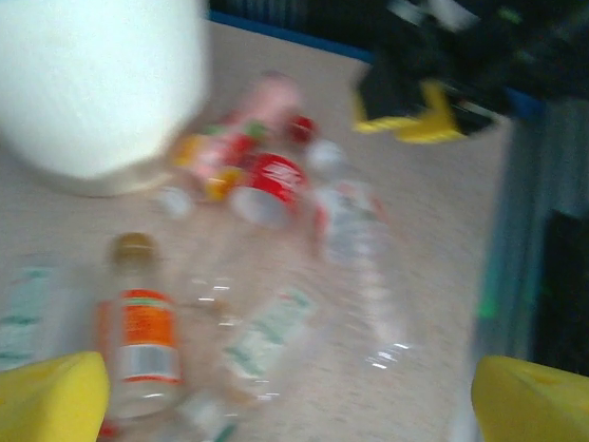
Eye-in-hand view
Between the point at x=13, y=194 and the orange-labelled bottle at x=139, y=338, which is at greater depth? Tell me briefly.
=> The point at x=13, y=194, I'd say.
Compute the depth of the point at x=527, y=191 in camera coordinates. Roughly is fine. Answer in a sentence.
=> I'd estimate 48 centimeters.
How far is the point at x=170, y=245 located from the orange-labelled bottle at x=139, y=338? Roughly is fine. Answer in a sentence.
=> The distance is about 13 centimeters.
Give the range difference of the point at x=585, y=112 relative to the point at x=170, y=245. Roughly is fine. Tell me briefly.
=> Something like 14 centimeters.
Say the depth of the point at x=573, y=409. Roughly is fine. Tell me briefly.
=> Approximately 7 centimeters.
